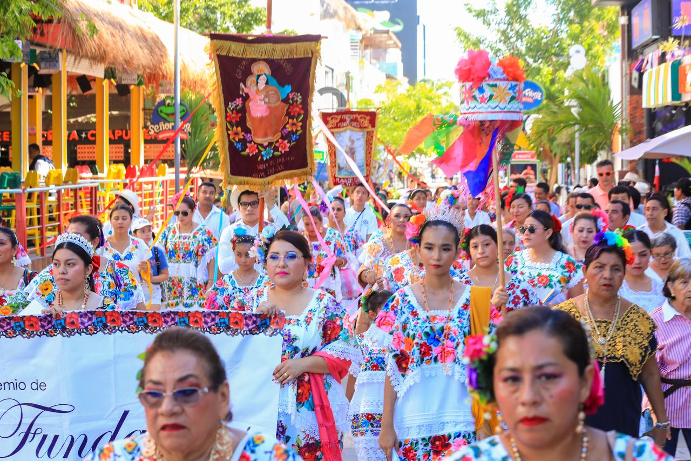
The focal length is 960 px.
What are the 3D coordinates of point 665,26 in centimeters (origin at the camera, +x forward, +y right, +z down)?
(2845, 949, -603)

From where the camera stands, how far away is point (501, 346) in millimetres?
2807

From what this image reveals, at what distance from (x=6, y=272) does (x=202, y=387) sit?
187 inches

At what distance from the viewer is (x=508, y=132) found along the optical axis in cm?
641

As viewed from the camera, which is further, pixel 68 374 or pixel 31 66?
pixel 31 66

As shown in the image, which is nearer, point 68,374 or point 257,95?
point 68,374

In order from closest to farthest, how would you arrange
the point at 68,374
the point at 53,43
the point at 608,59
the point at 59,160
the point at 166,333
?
the point at 166,333
the point at 68,374
the point at 53,43
the point at 59,160
the point at 608,59

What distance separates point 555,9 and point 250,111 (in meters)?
46.5

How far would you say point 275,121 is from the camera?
8.37 m

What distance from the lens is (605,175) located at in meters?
13.4

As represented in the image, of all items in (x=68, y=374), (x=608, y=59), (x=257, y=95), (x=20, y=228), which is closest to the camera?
(x=68, y=374)

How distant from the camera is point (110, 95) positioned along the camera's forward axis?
29.1 meters

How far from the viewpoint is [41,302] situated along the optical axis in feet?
19.8

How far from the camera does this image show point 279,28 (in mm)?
44625

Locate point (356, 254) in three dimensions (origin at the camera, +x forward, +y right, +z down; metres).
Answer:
(11.49, 0.13, 0.29)

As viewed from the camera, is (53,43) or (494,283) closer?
(494,283)

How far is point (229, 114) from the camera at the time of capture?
8.28 m

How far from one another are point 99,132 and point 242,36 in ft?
49.5

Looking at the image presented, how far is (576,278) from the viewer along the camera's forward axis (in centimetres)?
735

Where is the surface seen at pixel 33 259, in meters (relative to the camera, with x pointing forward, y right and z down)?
(13.77, -4.47, 0.42)

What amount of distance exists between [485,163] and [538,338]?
3680mm

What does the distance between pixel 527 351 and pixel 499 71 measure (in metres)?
3.54

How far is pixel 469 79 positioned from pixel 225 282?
86.7 inches
